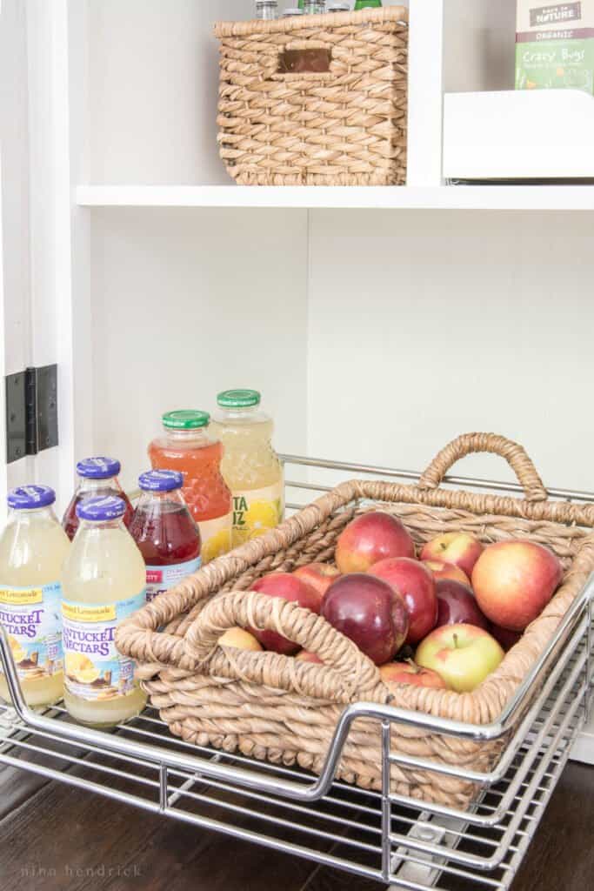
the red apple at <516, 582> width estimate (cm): 7.8
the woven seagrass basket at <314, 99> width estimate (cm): 20.4
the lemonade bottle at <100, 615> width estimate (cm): 7.0
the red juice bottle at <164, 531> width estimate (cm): 6.5
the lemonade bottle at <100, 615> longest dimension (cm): 20.9
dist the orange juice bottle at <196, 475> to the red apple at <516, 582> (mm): 350
